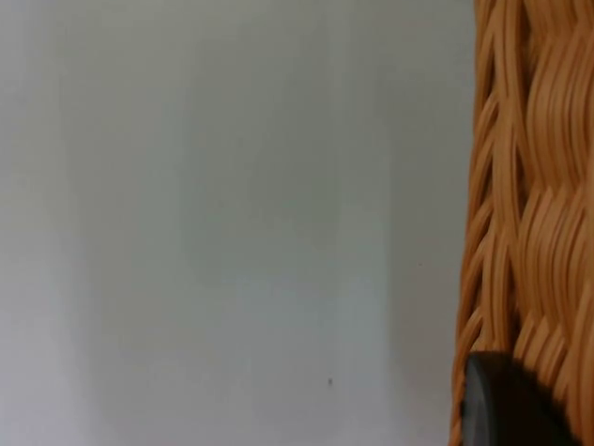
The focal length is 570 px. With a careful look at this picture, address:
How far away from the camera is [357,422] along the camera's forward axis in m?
0.260

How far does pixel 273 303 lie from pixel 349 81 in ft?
0.327

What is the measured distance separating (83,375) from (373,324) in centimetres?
12.3

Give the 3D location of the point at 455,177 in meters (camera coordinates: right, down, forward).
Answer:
(0.075, -0.021, 0.273)

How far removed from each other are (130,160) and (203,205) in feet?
0.103

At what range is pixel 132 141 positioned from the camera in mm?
212

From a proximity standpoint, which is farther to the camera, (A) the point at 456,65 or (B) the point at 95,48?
(A) the point at 456,65

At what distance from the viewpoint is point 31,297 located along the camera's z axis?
0.201m

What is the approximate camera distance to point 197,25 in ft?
0.720

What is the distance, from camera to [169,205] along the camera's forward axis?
21.9 centimetres

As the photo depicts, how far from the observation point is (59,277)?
0.204 metres

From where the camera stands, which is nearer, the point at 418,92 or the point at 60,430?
the point at 60,430

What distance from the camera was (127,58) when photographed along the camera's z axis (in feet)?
0.688

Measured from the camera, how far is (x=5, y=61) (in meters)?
0.194

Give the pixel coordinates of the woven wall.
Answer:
(532, 203)

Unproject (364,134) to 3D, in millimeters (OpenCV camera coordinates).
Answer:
(29, -38, 251)

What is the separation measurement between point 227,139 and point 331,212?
55 millimetres
